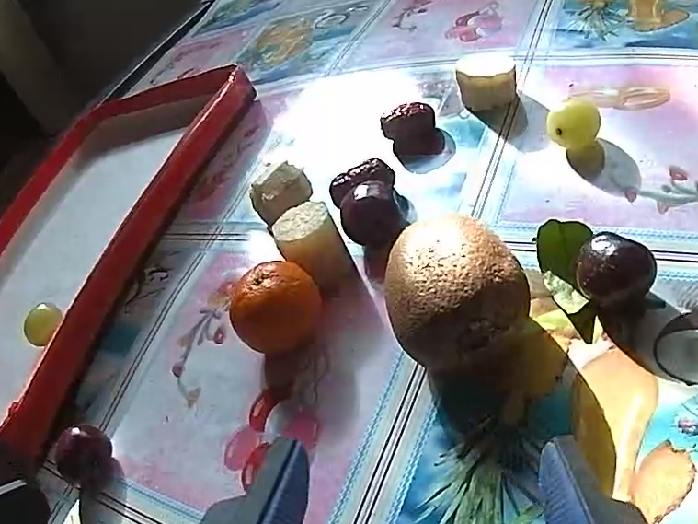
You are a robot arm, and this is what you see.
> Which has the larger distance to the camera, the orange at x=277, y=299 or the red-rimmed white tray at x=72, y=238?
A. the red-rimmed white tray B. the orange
A
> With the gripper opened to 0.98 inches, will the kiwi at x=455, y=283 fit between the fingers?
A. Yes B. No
B
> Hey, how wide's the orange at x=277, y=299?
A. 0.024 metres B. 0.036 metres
B
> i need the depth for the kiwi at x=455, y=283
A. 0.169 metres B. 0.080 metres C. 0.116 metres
A
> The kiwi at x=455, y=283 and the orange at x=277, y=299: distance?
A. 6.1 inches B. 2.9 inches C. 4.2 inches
B
